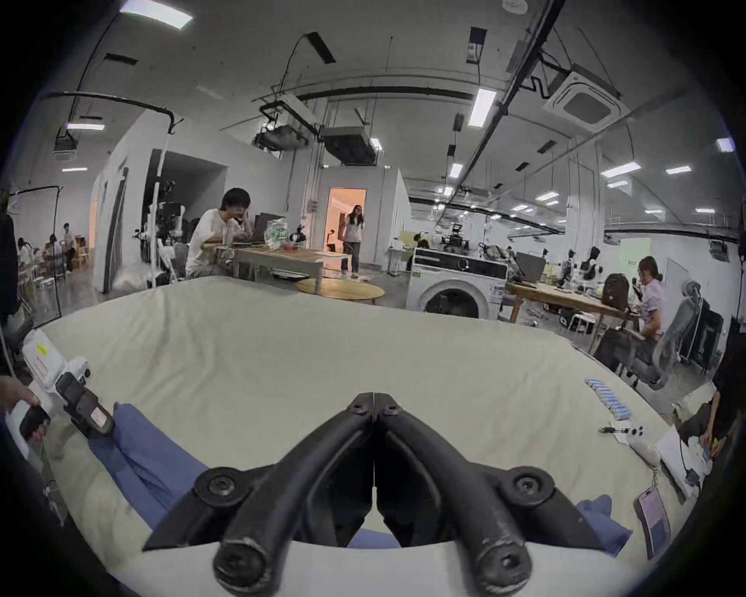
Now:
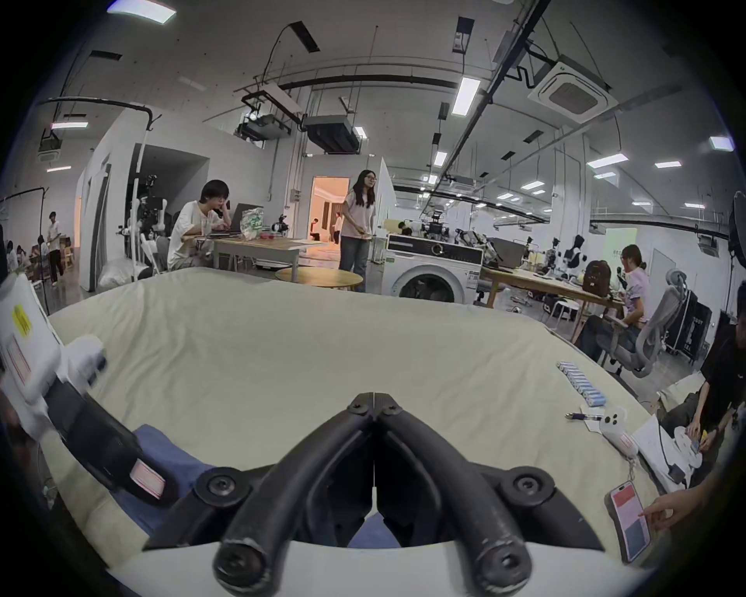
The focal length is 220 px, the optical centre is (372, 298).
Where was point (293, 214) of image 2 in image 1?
[310, 225]
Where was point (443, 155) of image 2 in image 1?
[459, 167]
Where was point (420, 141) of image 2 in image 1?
[435, 152]
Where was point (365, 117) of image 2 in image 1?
[381, 128]
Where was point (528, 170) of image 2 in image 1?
[543, 181]
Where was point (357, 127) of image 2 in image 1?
[373, 139]
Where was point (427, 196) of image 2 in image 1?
[442, 208]
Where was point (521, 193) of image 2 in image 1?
[535, 204]
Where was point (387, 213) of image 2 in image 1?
[403, 225]
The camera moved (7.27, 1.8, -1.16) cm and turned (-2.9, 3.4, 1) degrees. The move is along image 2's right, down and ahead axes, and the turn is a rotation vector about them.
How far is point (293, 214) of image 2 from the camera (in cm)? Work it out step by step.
Same point in image 1: (310, 225)
Lens distortion: too large to triangulate
Estimated depth ≈ 587.2 cm
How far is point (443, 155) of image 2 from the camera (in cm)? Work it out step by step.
Same point in image 1: (459, 167)
Lens distortion: too large to triangulate
Estimated depth ≈ 541.9 cm
